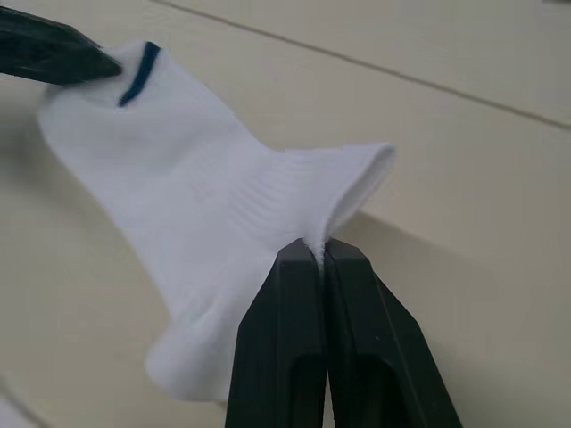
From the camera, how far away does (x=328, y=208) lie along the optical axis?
9.4 cm

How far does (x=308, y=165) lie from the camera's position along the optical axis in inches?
4.89

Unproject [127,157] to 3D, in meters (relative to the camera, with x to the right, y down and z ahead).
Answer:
(-0.079, -0.027, 0.173)

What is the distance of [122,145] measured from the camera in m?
0.18

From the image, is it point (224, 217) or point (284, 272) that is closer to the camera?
point (284, 272)

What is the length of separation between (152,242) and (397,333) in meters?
0.11

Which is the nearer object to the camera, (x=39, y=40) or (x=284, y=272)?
(x=284, y=272)

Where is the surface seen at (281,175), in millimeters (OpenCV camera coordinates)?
(-1, -14, 130)

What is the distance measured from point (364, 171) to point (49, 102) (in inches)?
7.06

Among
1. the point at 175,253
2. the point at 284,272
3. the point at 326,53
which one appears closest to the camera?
the point at 284,272

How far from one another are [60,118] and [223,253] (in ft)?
0.43

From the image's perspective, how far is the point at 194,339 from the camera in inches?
3.78

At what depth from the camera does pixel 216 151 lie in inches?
6.58

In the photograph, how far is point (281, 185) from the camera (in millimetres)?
127

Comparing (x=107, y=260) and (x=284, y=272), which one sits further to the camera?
(x=107, y=260)

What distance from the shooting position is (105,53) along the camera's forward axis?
18.6 centimetres

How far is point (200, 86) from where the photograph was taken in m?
0.20

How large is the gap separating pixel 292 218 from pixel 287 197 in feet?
0.04

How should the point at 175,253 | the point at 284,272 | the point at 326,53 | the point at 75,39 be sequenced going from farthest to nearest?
the point at 326,53
the point at 75,39
the point at 175,253
the point at 284,272

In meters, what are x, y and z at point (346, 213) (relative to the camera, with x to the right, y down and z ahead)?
(0.017, 0.001, 0.098)

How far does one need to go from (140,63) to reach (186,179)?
0.09 metres

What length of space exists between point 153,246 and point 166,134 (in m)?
0.06

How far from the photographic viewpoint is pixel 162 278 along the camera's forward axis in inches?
5.24
